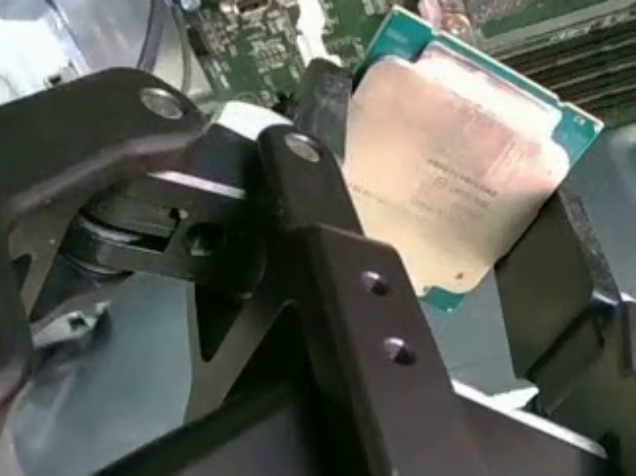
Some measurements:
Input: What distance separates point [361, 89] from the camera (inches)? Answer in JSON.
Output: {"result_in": 5.3}
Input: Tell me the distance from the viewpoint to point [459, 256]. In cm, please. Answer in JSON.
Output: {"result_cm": 15.3}
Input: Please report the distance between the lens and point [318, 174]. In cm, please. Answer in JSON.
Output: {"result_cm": 10.6}
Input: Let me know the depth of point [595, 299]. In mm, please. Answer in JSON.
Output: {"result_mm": 122}
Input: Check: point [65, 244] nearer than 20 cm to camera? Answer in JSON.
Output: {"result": true}
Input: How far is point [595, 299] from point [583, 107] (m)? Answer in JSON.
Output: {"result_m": 0.226}
